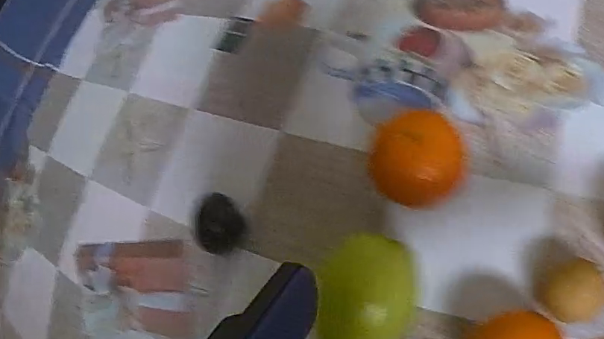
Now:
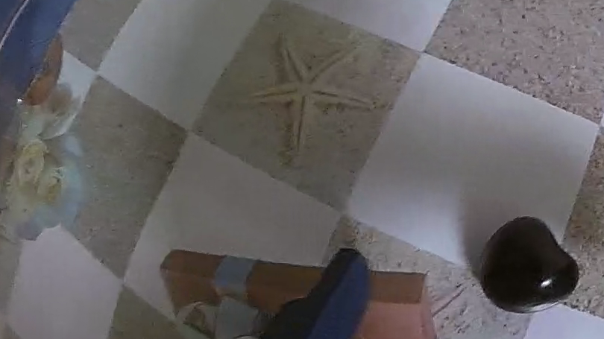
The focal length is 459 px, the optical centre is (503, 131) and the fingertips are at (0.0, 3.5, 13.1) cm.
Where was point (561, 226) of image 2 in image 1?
[247, 200]
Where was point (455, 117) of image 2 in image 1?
[202, 143]
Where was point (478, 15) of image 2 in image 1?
[220, 77]
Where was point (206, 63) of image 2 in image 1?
[96, 138]
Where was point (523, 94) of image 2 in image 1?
[238, 122]
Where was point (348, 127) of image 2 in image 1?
[153, 160]
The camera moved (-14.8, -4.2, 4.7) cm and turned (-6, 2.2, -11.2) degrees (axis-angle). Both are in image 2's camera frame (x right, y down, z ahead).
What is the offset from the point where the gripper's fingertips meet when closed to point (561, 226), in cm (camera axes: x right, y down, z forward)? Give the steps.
Same point in image 1: (247, 200)
Lens distortion: too large to triangulate
Estimated depth ≈ 14.3 cm
Right of the camera = (x - centre x) × depth / focal length = (561 - 503) × 14.3 / 459 = 1.8 cm
Down from the camera = (y - centre y) × depth / focal length = (226 - 131) × 14.3 / 459 = 3.0 cm
From the fingertips = (right, down, depth) - fingertips = (1.8, 3.0, 14.3) - (0.0, 3.5, 13.1) = (1.8, -0.5, 1.2) cm
Is that point where the fingertips would close? maybe
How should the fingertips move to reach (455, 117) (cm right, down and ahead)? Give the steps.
Same point in image 1: (202, 143)
Lens distortion: too large to triangulate
Estimated depth ≈ 15.1 cm
Right of the camera = (x - centre x) × depth / focal length = (455 - 503) × 15.1 / 459 = -1.6 cm
Down from the camera = (y - centre y) × depth / focal length = (117 - 131) × 15.1 / 459 = -0.5 cm
From the fingertips = (right, down, depth) - fingertips = (-1.6, -0.5, 15.1) - (0.0, 3.5, 13.1) = (-1.6, -4.0, 2.0) cm
Is that point where the fingertips would close? no
